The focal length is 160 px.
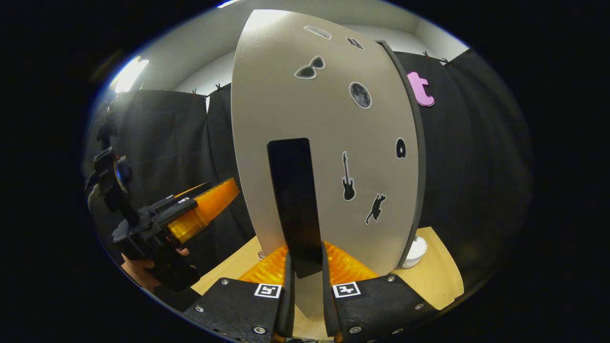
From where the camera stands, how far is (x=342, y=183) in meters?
0.16

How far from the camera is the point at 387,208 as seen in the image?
0.19m

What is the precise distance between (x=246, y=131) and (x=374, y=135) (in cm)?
14.1

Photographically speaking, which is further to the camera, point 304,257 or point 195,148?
point 195,148

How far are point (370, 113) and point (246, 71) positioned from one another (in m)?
0.15

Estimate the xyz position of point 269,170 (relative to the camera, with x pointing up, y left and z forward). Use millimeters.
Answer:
(5, 30, 121)

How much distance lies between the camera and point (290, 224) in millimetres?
121

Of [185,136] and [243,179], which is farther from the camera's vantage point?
[185,136]

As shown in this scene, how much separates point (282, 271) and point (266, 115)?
0.462 ft

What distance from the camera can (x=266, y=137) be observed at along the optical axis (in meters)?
0.12

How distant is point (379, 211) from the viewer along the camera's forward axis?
0.19 metres

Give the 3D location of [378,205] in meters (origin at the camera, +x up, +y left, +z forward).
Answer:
(-0.045, -0.096, 0.183)

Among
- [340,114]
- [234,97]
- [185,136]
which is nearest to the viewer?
[234,97]

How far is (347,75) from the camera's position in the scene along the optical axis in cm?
14.3

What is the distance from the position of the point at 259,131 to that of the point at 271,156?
28 mm

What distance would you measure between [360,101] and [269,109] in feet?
0.36

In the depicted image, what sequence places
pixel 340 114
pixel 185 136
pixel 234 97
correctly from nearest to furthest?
pixel 234 97 → pixel 340 114 → pixel 185 136

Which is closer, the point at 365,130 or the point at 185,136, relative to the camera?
the point at 365,130

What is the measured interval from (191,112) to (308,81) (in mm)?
1170

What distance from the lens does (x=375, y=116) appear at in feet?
0.54

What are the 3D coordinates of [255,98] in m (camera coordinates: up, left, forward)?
(0.073, 0.042, 0.109)

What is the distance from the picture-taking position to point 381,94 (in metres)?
0.17

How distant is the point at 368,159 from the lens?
6.54 inches
